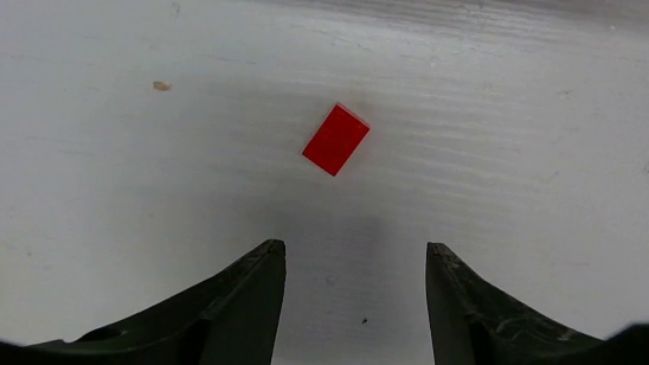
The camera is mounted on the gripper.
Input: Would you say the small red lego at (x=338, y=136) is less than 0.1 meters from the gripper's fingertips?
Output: yes
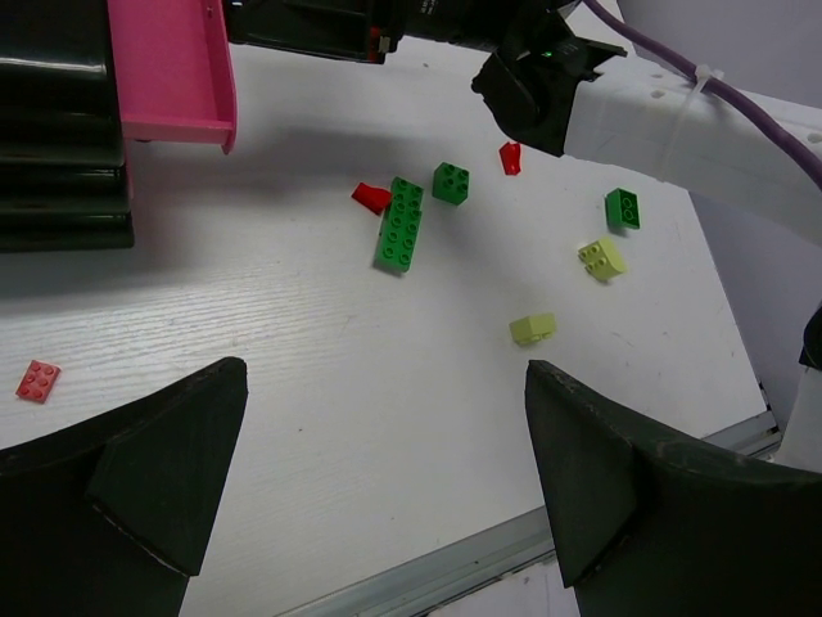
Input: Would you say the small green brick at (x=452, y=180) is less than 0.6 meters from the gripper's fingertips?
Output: yes
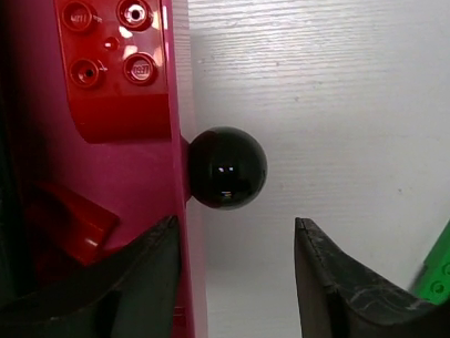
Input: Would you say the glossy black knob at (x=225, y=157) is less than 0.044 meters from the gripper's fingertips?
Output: yes
